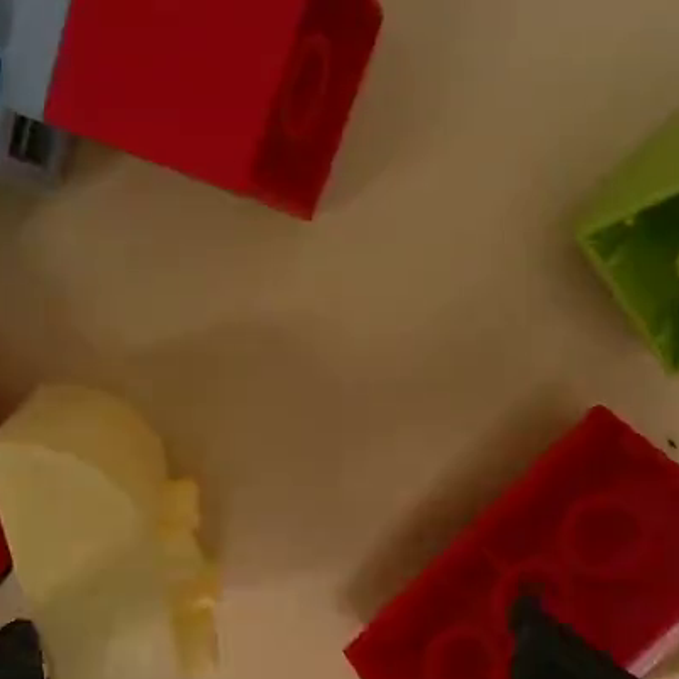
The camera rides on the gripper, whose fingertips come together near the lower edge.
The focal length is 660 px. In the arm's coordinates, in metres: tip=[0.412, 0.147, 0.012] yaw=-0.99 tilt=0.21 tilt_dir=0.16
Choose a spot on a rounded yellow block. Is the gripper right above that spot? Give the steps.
Rounded yellow block: pixel (87, 551)
Where the gripper would land: (262, 546)
Offset right in the image: about -0.026 m
Offset up in the image: about 0.015 m
Image right, in the arm's axes = (cos(yaw), sin(yaw)) = (cos(-0.99), sin(-0.99)) = (0.549, -0.836)
Image up, in the arm's axes = (-sin(yaw), cos(yaw)) = (0.836, 0.549)
Move = offset right * image right + offset up * image up = -0.026 * (0.549, -0.836) + 0.015 * (0.836, 0.549) = (-0.002, 0.030) m
Goal = tip + move = (0.412, 0.147) + (-0.002, 0.030) = (0.410, 0.177) m
Distance to move = sqrt((-0.002)^2 + 0.030^2) = 0.030 m
Lined up (within 0.02 m)? 0.030 >= 0.02, so no
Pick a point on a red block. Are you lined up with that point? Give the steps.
Red block: pixel (574, 585)
Where the gripper would land: (262, 546)
Offset right in the image: about 0.049 m
Offset up in the image: about 0.003 m
Image right, in the arm's axes = (cos(yaw), sin(yaw)) = (cos(-0.99), sin(-0.99)) = (0.549, -0.836)
Image up, in the arm's axes = (-sin(yaw), cos(yaw)) = (0.836, 0.549)
Move = offset right * image right + offset up * image up = 0.049 * (0.549, -0.836) + 0.003 * (0.836, 0.549) = (0.029, -0.039) m
Goal = tip + move = (0.412, 0.147) + (0.029, -0.039) = (0.441, 0.108) m
Distance to move = sqrt(0.029^2 + (-0.039)^2) = 0.049 m
Lined up (within 0.02 m)? 0.049 >= 0.02, so no
